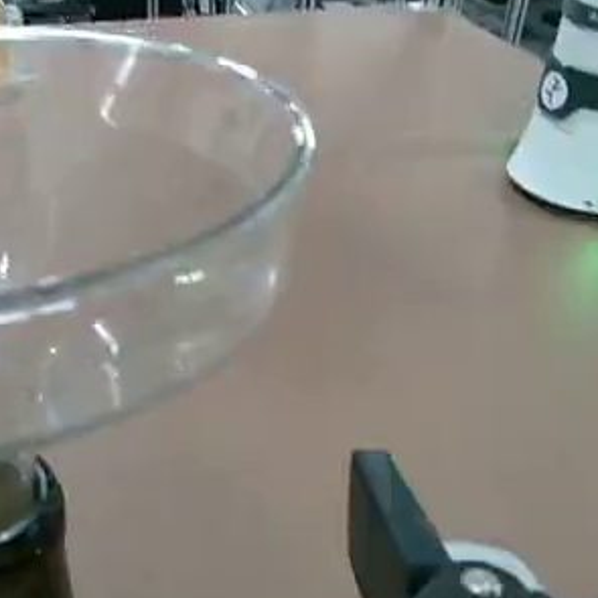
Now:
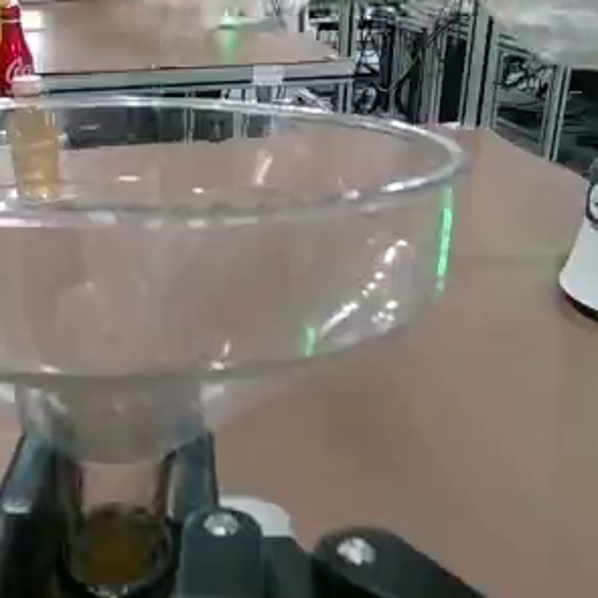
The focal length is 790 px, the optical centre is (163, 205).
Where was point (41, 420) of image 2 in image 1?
moved
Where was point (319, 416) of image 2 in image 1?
hidden
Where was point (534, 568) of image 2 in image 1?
[457, 446]
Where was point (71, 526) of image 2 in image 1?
moved
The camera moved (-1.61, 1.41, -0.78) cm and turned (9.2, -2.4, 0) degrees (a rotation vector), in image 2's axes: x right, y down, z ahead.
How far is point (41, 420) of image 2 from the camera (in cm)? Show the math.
In image 1: it moved, so can't triangulate
Depth ≈ 11.8 cm
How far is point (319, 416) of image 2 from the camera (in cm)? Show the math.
In image 1: hidden, so can't triangulate
Depth ≈ 65.8 cm
